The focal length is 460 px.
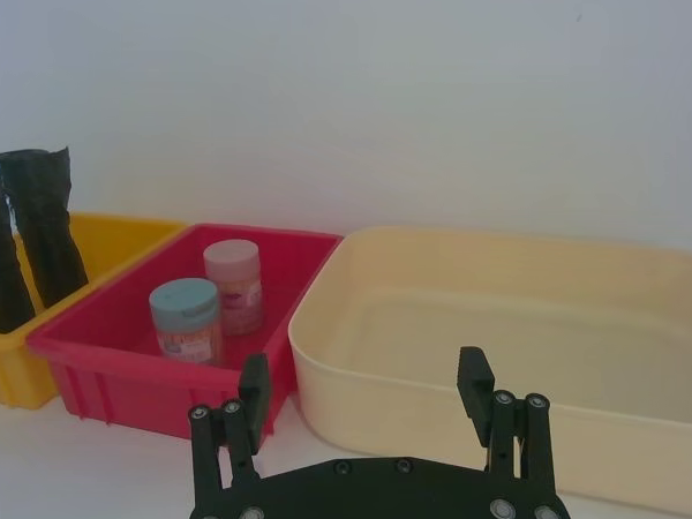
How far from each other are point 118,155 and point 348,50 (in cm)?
30.9

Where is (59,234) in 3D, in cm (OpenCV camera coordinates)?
(-26.5, -2.3, 41.5)

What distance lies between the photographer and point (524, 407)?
0.143 meters

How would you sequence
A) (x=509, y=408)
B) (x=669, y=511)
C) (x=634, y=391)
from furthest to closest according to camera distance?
(x=634, y=391), (x=669, y=511), (x=509, y=408)

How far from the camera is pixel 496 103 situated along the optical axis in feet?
1.448

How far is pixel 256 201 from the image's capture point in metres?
0.540

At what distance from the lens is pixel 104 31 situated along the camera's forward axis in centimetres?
48.8

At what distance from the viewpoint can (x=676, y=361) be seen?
39.6 centimetres

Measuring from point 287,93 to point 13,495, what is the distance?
0.409 metres

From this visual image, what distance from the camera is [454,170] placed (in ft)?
1.573

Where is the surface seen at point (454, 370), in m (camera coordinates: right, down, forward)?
(0.094, 0.096, 0.391)

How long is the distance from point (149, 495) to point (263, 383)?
0.189m

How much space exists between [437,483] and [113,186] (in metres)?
0.578

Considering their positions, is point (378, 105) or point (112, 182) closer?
point (378, 105)

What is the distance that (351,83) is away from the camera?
0.464m

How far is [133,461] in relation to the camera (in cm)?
30.0

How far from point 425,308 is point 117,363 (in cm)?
29.3

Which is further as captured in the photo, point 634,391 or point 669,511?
point 634,391

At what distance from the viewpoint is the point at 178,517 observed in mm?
268

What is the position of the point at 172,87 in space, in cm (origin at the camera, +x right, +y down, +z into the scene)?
(-19.3, -19.2, 50.2)

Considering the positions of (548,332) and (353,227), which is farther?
(353,227)

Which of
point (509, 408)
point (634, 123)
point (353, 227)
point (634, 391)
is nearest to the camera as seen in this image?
point (509, 408)

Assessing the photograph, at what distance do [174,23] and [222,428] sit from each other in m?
0.468
